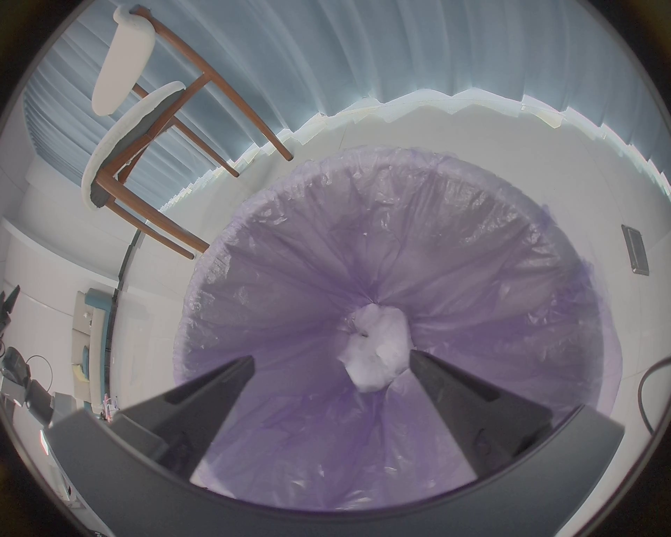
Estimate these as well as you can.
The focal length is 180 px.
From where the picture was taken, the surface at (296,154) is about 57.2 centimeters away.
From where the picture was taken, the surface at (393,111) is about 45.6 centimeters away.
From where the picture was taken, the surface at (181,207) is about 103.7 centimeters away.
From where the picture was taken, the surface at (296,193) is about 10.9 centimeters away.
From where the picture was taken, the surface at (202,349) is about 11.3 centimeters away.
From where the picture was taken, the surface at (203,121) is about 55.1 centimeters away.
